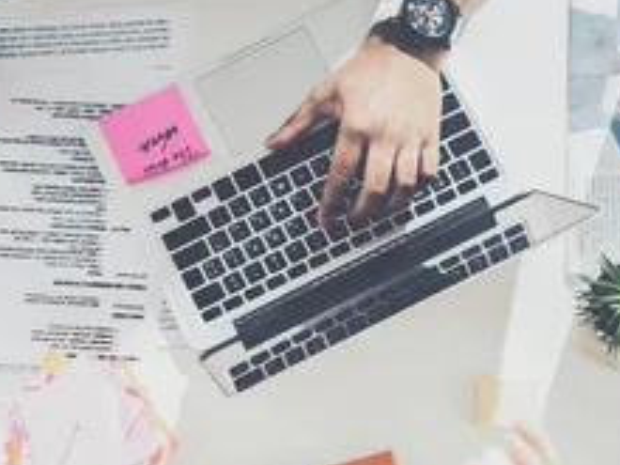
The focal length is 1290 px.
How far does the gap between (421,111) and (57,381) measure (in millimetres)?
426

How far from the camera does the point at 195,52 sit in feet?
4.24

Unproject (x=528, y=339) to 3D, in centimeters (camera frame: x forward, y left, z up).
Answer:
(125, -21, -10)

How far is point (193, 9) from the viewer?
130 cm

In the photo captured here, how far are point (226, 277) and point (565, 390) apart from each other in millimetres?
338

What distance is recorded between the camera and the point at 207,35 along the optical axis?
130cm

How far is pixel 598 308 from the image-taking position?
1232 mm

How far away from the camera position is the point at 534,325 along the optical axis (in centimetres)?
125

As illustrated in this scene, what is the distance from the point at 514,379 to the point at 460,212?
0.17 meters

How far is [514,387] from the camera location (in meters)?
1.23

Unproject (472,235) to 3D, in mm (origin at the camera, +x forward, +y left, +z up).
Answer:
(1253, -154, -3)

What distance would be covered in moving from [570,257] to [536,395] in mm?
138

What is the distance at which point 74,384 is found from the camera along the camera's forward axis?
118 centimetres

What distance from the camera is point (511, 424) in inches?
47.9

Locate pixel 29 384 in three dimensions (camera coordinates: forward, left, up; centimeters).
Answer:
(121, 27, -15)

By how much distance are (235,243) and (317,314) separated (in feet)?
0.34

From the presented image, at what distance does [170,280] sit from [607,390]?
1.40 feet

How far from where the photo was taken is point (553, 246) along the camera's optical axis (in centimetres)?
127
